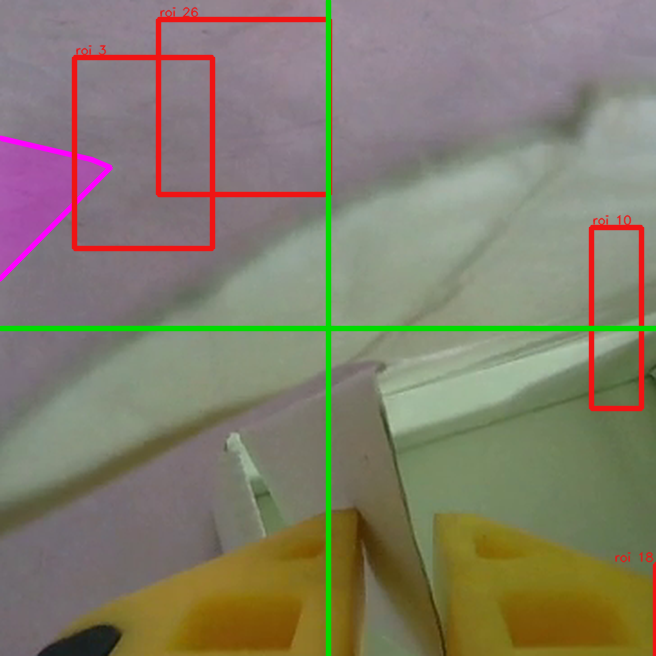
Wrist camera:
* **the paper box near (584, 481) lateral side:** right
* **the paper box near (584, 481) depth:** 21 cm
